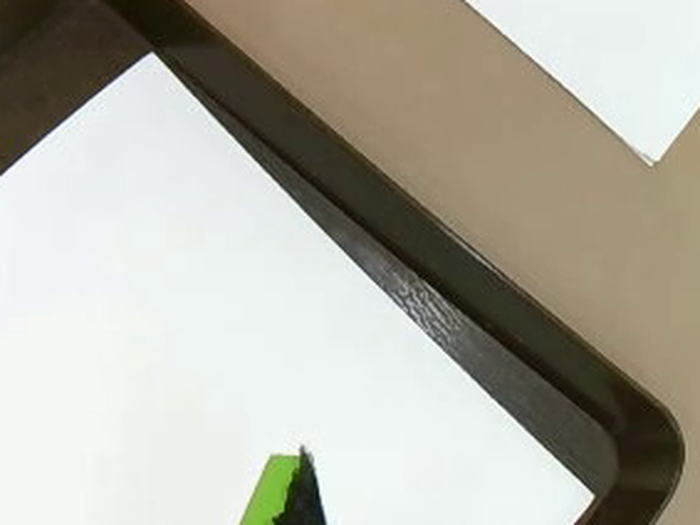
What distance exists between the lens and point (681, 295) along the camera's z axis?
433 mm

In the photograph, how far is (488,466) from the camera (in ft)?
1.309

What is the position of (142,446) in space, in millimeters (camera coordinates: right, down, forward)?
(-92, 81, 381)

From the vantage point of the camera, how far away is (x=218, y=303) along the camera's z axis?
0.400 m

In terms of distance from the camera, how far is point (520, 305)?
1.305 ft

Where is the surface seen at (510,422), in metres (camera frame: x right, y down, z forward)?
(0.072, 0.074, 0.404)

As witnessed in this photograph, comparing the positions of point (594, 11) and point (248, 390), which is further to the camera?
point (594, 11)

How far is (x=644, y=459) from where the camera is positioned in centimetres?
39.6

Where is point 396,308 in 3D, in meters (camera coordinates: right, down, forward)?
(0.021, 0.021, 0.409)

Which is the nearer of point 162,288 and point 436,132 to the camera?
point 162,288

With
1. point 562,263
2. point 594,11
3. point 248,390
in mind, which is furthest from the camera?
point 594,11

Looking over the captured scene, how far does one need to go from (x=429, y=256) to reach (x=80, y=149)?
0.170 m

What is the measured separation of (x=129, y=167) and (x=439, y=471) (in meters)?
0.197

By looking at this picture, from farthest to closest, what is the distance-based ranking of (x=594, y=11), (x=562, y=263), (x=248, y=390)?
1. (x=594, y=11)
2. (x=562, y=263)
3. (x=248, y=390)

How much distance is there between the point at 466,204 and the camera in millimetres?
430

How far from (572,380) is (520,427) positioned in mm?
33

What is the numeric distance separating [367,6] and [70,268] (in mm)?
197

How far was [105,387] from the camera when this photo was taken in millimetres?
385

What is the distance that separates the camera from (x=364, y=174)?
0.402 m

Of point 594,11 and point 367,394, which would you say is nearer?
point 367,394

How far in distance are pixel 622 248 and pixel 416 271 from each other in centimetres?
10.8

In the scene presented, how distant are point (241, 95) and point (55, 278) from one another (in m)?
0.120

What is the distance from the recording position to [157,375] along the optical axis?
38.9 cm
